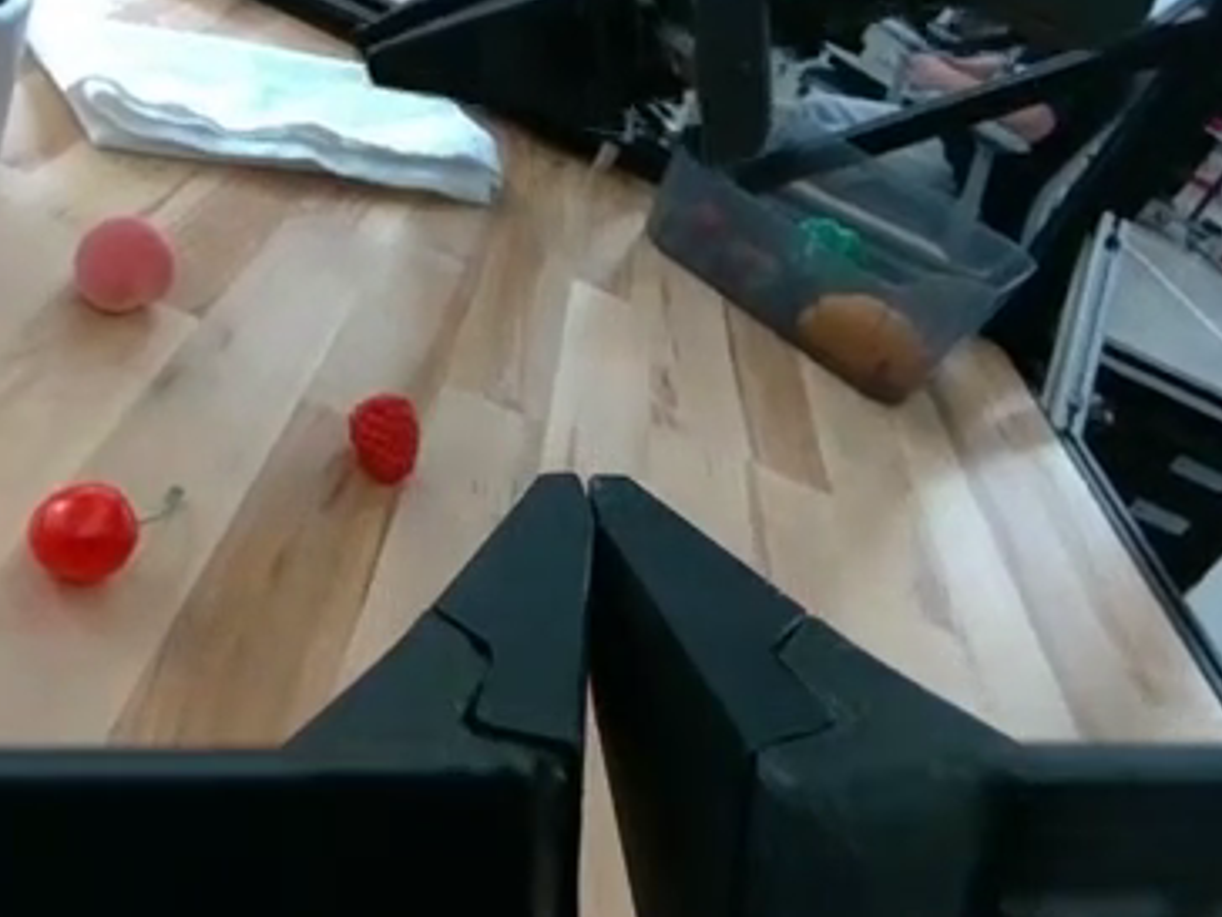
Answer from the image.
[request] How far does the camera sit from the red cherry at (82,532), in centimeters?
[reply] That's 26.2cm.
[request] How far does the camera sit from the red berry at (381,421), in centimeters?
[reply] That's 35.2cm.
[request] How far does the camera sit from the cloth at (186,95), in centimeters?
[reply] That's 50.6cm.
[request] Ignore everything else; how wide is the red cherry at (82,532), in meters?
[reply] Probably around 0.025m.
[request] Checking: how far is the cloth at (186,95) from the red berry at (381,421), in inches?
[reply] My estimate is 9.2in.
